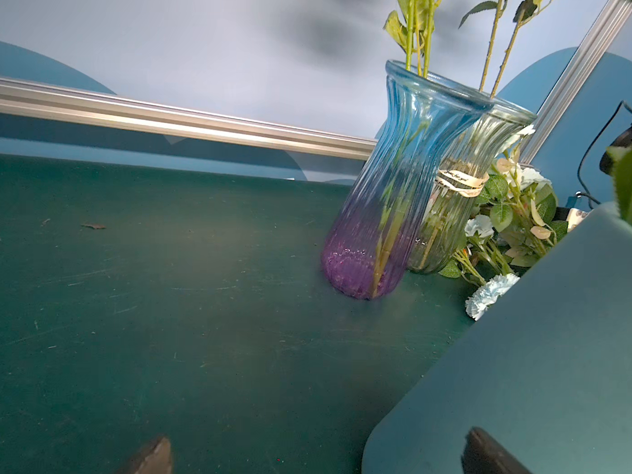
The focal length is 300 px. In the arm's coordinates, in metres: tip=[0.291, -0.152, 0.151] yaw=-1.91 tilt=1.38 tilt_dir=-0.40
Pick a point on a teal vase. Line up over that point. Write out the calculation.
Teal vase: pixel (569, 368)
Going straight down, the gripper lands: below the image
Offset right in the image ≈ 0.082 m
Offset up in the image ≈ 0.016 m
Image right, in the arm's axes = (cos(yaw), sin(yaw)) = (cos(-1.91), sin(-1.91)) = (-0.333, -0.943)
Image up, in the arm's axes = (-sin(yaw), cos(yaw)) = (0.943, -0.333)
Move = offset right × image right + offset up × image up = 0.082 × (-0.333, -0.943) + 0.016 × (0.943, -0.333) = (-0.012, -0.083) m
Target = tip + move = (0.291, -0.152) + (-0.012, -0.083) = (0.279, -0.235) m
Length of the move = √((-0.012)² + (-0.083)²) = 0.084 m
Lined up already (within 0.02 m)? 0.084 ≥ 0.02, so no
